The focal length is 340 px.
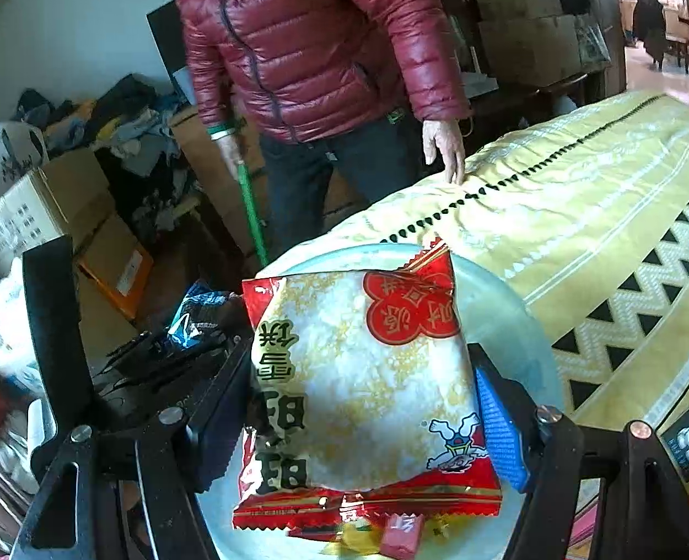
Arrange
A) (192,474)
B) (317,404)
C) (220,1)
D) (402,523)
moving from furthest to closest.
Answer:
(220,1) → (402,523) → (317,404) → (192,474)

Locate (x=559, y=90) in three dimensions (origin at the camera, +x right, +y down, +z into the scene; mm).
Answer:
(986, -865, 1138)

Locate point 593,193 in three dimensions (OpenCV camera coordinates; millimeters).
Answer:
(435, -145, 457)

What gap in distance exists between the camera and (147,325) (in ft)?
2.66

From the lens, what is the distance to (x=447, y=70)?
0.46 metres

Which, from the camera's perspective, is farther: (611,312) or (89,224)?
(89,224)

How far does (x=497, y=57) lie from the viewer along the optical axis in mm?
1199

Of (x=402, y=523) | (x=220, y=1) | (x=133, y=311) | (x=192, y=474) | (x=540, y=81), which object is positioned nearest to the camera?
(x=192, y=474)

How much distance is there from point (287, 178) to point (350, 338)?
2.517ft

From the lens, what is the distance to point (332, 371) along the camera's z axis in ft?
0.33

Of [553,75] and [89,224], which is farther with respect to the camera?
[553,75]

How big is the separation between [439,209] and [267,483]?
21.29 inches

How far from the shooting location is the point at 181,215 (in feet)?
3.58

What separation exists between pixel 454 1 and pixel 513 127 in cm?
71.8

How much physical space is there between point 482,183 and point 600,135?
0.37 metres

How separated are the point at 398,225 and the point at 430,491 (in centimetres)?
51.4

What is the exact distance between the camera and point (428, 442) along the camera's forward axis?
0.298 feet

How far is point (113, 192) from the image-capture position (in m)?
0.97

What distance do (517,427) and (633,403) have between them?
1.114 feet

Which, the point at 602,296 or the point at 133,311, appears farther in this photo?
the point at 133,311

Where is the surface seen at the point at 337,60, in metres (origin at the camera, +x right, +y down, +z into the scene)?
(-0.019, -0.424, 0.557)

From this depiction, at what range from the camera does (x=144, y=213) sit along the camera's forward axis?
1.03 meters

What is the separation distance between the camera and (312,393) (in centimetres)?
10.0
